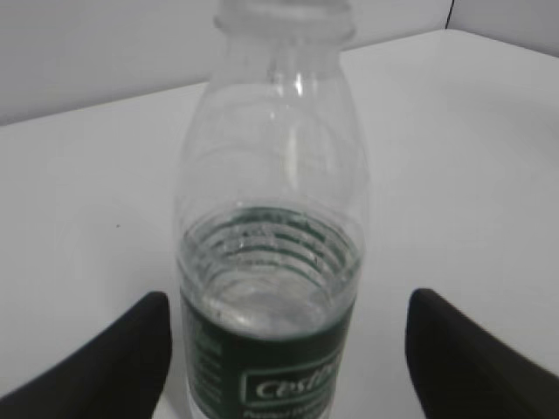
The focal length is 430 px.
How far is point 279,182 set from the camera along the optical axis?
1.085ft

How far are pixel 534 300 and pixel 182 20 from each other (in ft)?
1.42

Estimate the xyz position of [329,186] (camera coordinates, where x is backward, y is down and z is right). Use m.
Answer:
(-0.333, -0.007, 0.039)

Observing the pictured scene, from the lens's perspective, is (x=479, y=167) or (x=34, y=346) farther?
(x=479, y=167)

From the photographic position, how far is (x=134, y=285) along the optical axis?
0.782ft

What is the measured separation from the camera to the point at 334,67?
56.1 cm

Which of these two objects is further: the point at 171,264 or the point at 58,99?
the point at 58,99

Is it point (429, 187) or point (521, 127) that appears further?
point (521, 127)

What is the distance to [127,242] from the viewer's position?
266 mm

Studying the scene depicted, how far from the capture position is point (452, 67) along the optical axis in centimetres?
58.7

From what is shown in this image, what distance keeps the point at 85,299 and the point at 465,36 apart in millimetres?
720

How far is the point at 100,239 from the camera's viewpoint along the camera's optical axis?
0.27 m

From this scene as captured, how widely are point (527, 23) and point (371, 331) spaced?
0.65 meters

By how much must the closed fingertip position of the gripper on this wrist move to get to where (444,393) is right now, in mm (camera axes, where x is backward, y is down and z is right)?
(24, 9, 34)

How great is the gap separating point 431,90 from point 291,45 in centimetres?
18.9

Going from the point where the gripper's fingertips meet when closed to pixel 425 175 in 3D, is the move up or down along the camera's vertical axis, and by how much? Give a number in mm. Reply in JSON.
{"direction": "up", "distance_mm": 51}

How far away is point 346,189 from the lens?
33.0cm

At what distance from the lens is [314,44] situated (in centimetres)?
59.0

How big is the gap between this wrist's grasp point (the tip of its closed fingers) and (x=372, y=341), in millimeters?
114

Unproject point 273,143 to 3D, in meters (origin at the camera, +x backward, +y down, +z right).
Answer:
(-0.382, -0.046, -0.005)

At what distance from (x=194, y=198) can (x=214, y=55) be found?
0.935 feet

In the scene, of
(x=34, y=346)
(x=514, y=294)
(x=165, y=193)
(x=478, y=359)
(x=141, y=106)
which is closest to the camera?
(x=478, y=359)

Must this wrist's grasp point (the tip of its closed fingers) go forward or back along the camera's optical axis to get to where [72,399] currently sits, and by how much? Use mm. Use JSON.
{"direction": "back", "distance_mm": 48}

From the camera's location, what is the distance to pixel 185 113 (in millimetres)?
422

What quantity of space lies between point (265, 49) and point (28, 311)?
0.43 m

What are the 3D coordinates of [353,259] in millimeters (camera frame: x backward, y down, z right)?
(-261, 39, 45)

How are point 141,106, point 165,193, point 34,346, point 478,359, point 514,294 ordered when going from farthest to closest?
1. point 141,106
2. point 165,193
3. point 514,294
4. point 34,346
5. point 478,359
